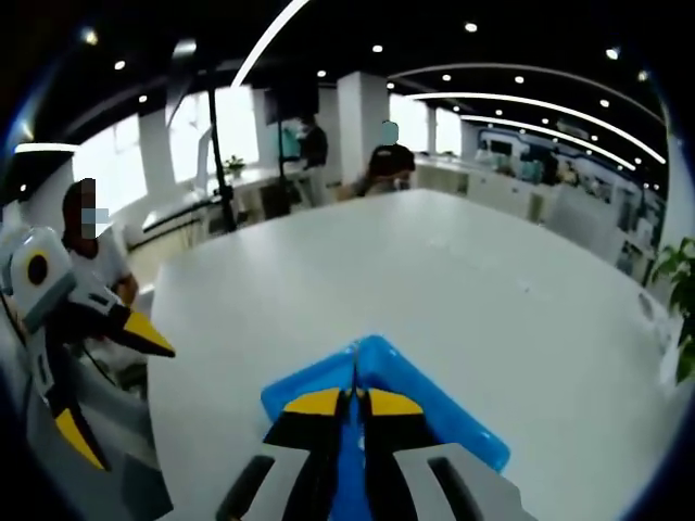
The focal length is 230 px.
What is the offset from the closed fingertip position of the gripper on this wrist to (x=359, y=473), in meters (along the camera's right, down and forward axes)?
(0.004, 0.101, 0.013)

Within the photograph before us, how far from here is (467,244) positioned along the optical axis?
0.505 meters

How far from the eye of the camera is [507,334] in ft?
0.856

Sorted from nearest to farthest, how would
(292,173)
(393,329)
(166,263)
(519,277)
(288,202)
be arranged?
(393,329) < (519,277) < (166,263) < (292,173) < (288,202)

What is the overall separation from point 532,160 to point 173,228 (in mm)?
7105

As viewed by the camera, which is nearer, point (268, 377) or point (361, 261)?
point (268, 377)

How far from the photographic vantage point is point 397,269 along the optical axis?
414 mm

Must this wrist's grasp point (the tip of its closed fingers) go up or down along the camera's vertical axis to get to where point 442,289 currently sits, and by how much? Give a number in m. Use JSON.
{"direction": "up", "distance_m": 0.041}

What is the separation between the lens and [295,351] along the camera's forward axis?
0.263 metres

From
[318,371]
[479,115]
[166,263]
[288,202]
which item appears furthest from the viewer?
[479,115]

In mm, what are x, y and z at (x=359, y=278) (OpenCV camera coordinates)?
(16, 3, 394)

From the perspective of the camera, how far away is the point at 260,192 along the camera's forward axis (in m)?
2.345

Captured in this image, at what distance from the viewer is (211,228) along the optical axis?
1824 mm

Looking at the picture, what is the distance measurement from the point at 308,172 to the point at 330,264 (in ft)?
6.028

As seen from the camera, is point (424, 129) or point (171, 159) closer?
point (171, 159)

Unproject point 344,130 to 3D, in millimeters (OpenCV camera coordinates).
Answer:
(-98, -2488, 3346)

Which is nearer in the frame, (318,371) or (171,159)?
(318,371)

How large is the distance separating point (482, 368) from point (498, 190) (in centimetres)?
237.1

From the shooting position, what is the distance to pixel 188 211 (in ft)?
1.920

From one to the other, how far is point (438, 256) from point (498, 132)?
601.7 cm

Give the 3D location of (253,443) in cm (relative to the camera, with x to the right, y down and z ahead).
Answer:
(-9.1, 15.7, 16.0)

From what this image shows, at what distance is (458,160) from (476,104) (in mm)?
1757

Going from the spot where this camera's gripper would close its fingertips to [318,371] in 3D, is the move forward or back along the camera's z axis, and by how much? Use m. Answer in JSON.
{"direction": "forward", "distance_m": 0.060}

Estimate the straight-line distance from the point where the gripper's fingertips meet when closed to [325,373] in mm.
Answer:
75

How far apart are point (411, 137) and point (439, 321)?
507.2 cm

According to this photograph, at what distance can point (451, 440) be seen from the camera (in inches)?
5.73

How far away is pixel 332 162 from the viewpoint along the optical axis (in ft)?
13.055
